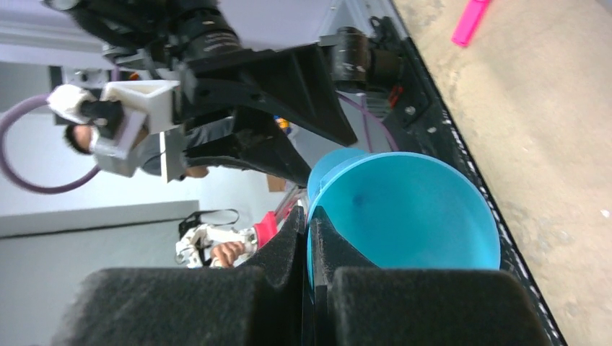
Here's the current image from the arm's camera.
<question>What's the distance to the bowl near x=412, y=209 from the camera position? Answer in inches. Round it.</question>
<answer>6 in.</answer>
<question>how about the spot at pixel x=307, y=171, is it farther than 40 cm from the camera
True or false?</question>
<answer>False.</answer>
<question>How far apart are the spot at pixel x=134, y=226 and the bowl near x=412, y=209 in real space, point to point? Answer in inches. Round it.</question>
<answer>115 in.</answer>
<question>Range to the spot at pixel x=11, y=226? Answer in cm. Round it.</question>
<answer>223 cm.</answer>
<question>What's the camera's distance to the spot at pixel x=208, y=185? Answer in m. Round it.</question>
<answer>2.70 m.</answer>
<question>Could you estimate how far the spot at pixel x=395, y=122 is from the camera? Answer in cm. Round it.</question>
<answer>55 cm.</answer>
